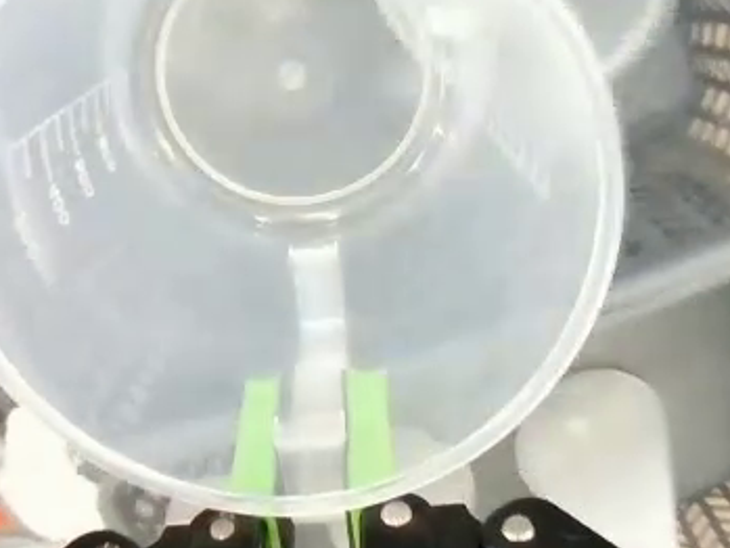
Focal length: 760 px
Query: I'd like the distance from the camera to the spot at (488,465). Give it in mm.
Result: 406 millimetres
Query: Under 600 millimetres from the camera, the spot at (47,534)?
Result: nope
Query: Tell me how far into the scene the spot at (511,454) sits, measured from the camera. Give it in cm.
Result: 40.5 centimetres
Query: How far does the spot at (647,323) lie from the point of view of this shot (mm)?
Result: 379 millimetres
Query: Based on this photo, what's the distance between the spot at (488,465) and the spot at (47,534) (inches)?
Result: 52.6 inches
